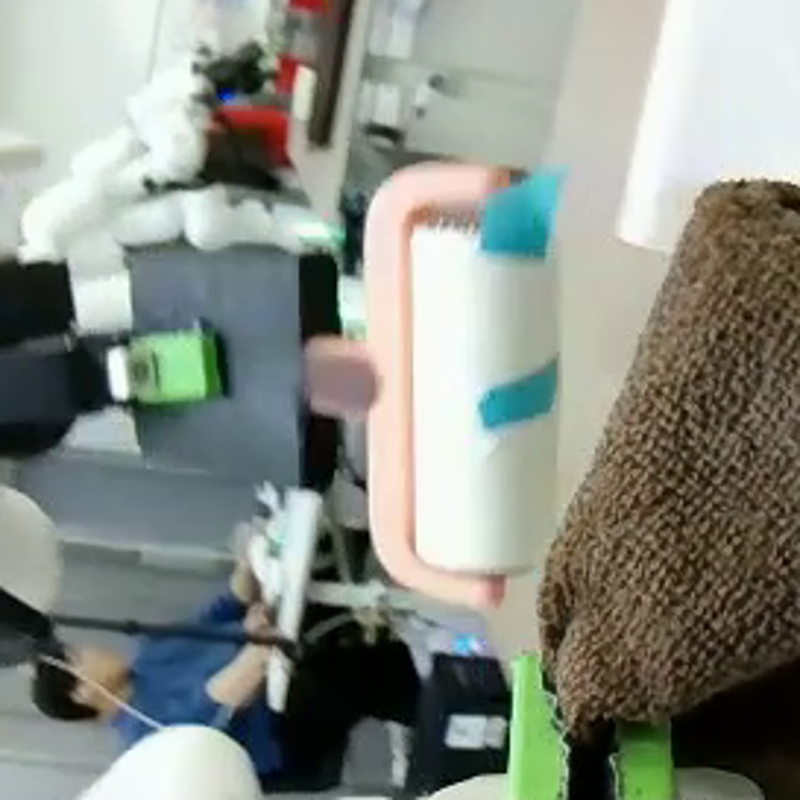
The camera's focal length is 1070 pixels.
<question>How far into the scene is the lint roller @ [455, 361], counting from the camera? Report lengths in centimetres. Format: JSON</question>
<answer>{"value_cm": 30}</answer>
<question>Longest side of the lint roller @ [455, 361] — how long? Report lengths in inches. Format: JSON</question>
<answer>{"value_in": 5}</answer>
